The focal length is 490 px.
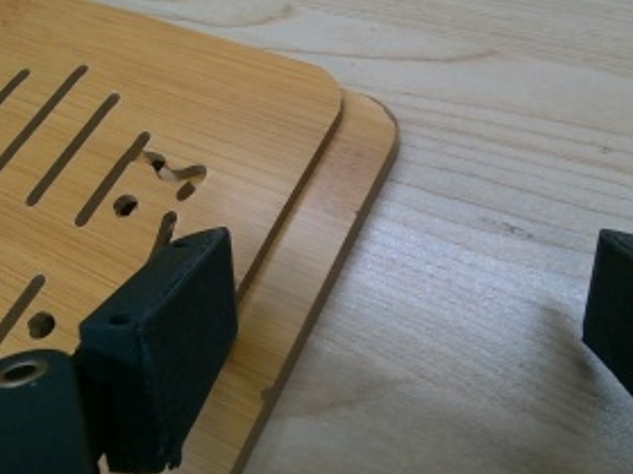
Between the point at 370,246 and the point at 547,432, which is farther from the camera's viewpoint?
the point at 370,246

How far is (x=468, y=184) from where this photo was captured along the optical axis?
122 mm

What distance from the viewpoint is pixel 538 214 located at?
0.379 ft

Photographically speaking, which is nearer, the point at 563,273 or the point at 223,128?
the point at 563,273

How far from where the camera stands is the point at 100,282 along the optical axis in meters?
0.12

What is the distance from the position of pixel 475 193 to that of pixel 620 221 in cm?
3.5

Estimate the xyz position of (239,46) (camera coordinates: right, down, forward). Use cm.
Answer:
(-2.1, -5.4, 14.4)

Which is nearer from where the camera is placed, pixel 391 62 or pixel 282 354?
pixel 282 354

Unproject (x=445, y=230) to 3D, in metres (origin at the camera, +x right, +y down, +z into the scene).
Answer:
(0.032, -0.002, 0.118)

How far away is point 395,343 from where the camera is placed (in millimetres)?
108

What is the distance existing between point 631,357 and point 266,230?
7.9 cm

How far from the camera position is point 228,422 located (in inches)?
4.00

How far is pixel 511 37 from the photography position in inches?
5.51

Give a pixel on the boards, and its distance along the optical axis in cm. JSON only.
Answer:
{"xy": [62, 119], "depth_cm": 14.0}

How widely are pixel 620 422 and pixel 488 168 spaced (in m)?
0.07

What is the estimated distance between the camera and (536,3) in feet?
0.47

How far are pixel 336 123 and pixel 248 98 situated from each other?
2.5 centimetres

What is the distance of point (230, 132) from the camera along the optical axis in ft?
0.43
